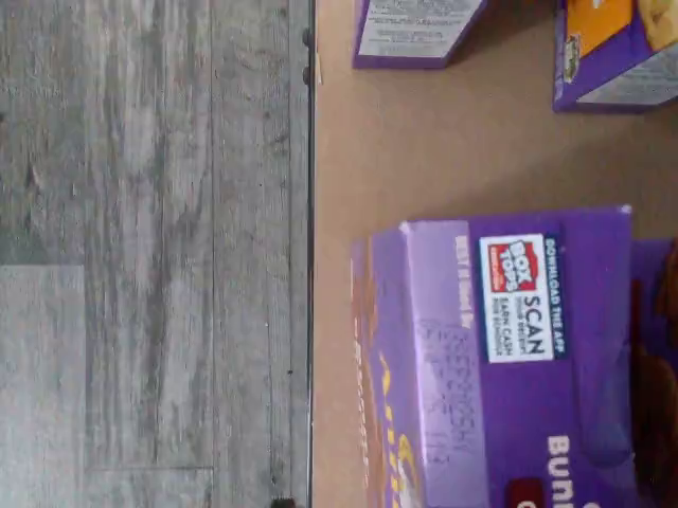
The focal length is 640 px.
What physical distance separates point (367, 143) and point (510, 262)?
8.39 inches

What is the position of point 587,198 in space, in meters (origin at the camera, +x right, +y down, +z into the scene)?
(0.124, -0.035, 0.333)

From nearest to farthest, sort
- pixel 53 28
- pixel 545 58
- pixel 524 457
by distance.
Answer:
pixel 524 457
pixel 545 58
pixel 53 28

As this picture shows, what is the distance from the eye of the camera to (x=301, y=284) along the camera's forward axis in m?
0.395

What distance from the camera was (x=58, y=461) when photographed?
387mm

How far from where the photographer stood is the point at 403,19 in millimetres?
257

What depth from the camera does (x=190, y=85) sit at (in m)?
0.389

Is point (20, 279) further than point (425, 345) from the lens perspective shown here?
Yes

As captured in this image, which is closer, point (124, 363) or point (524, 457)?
point (524, 457)

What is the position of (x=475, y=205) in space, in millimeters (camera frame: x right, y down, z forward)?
(66, -31, 331)

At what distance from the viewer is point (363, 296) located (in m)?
0.232

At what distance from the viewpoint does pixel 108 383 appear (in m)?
0.388

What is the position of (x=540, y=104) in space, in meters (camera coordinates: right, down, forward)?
(0.099, -0.083, 0.330)

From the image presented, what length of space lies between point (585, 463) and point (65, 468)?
351 millimetres

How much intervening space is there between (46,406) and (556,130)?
33.2 cm

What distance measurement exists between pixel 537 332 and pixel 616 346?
17 mm

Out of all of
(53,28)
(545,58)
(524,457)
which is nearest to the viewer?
(524,457)

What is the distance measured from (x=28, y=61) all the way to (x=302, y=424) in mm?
274

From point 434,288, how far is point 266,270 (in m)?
0.276

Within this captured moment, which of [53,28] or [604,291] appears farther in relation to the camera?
[53,28]

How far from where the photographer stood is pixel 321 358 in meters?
0.328

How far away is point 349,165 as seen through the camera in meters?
0.328

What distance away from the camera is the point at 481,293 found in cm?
12.5
